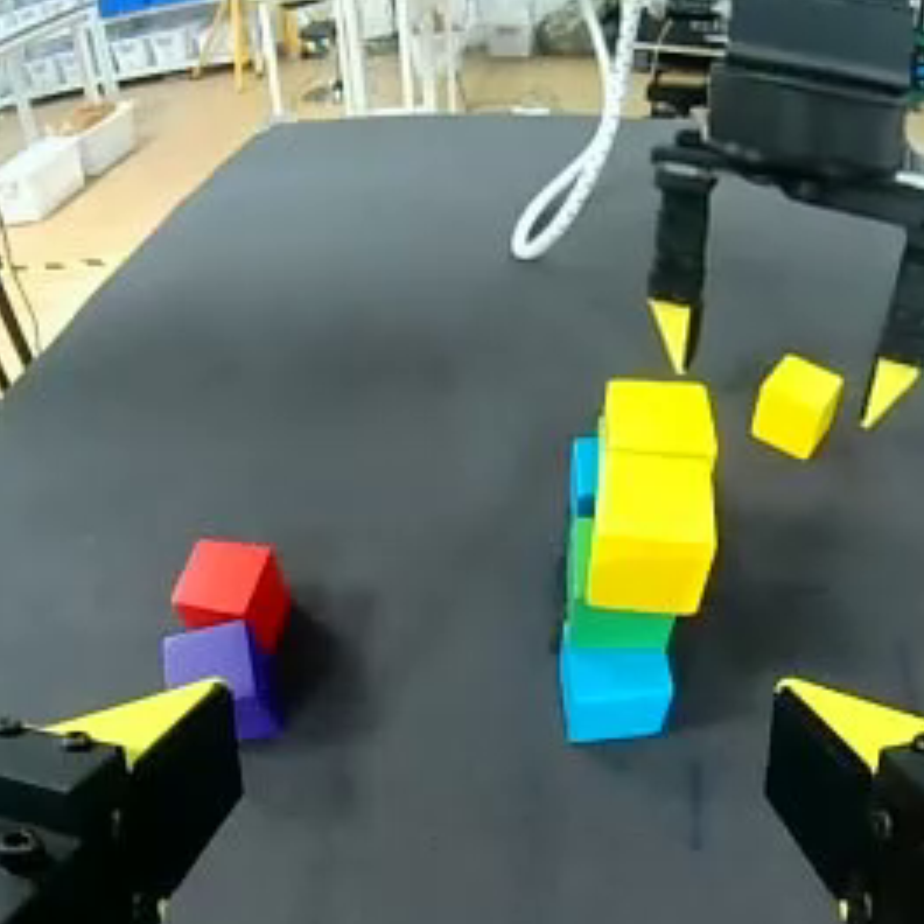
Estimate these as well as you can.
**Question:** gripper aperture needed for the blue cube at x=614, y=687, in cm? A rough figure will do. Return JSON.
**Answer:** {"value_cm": 3}

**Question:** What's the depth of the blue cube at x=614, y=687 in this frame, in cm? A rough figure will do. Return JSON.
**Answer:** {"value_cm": 21}

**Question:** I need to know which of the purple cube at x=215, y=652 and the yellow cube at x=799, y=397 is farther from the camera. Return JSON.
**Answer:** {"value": "yellow cube"}

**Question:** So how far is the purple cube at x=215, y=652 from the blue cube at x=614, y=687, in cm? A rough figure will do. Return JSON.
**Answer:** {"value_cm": 13}

